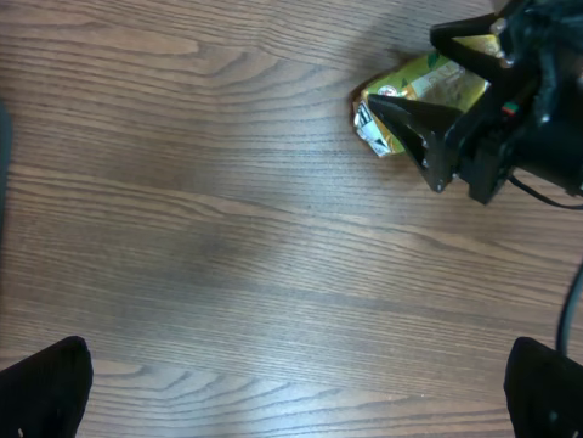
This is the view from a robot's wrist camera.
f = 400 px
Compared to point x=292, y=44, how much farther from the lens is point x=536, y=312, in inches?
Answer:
2.1 in
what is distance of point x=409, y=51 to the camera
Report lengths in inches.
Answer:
13.1 in
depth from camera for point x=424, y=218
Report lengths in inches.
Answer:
14.0 in
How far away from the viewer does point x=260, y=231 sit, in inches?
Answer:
13.7 in
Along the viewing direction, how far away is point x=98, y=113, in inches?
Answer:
12.7 in
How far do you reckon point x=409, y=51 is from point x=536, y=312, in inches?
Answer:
10.8 in
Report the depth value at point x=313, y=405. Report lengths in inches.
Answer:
14.8 in
